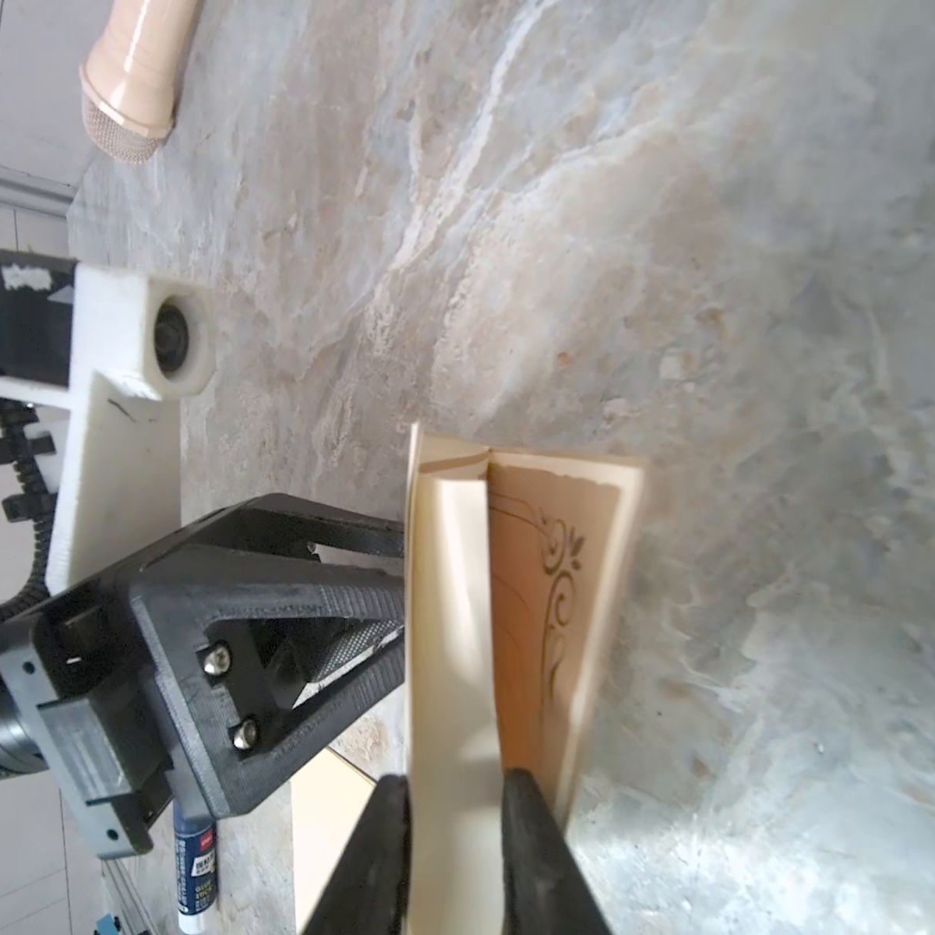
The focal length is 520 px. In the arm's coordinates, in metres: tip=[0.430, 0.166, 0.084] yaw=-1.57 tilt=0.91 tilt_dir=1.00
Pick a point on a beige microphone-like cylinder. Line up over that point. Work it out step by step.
Beige microphone-like cylinder: pixel (130, 69)
Going straight down, the gripper lands at: (618, 700)
Gap right in the image ≈ -0.280 m
Gap up in the image ≈ 0.279 m
Image right, in the arm's axes = (cos(yaw), sin(yaw)) = (cos(-1.57), sin(-1.57)) = (0.001, -1.000)
Image up, in the arm's axes = (-sin(yaw), cos(yaw)) = (1.000, 0.001)
Move = gap right × image right + gap up × image up = -0.280 × (0.001, -1.000) + 0.279 × (1.000, 0.001) = (0.279, 0.280) m
Goal = tip + move = (0.430, 0.166) + (0.279, 0.280) = (0.709, 0.446) m
Length of the move = √(0.279² + 0.280²) = 0.395 m
Lined up already (within 0.02 m)? 0.395 ≥ 0.02, so no
